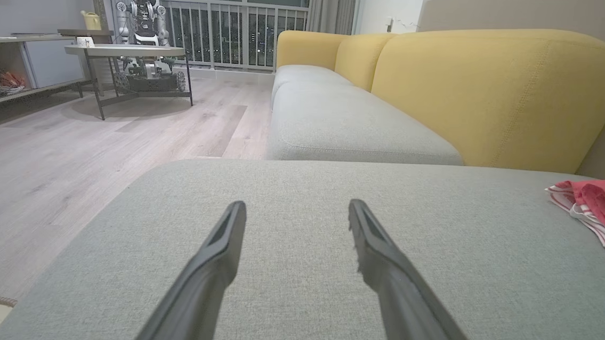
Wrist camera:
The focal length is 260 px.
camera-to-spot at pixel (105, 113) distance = 1.82m.
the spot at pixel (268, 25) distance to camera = 3.33m.
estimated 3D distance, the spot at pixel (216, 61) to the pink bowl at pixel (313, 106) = Pink bowl not visible.
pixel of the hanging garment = Not found.
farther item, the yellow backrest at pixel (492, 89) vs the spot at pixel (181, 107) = The spot at pixel (181, 107).
